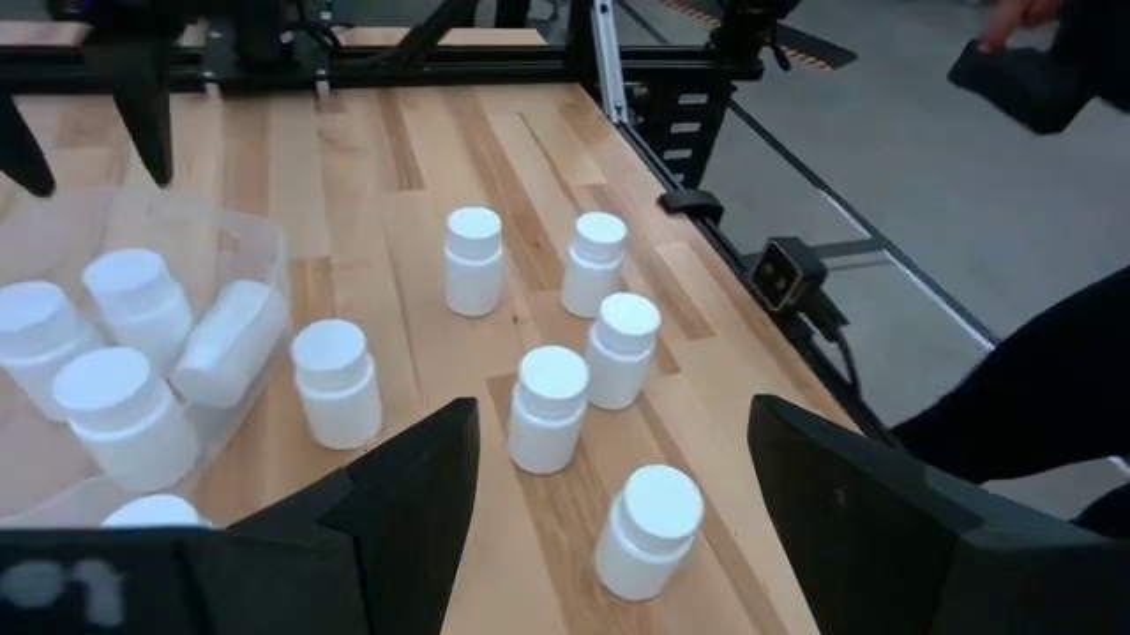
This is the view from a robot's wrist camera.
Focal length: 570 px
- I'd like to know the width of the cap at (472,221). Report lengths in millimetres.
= 34
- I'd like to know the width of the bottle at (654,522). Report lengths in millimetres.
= 38
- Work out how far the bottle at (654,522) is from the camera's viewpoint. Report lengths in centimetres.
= 24.4
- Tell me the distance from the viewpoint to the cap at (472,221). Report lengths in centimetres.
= 37.9
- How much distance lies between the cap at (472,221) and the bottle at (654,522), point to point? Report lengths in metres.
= 0.227
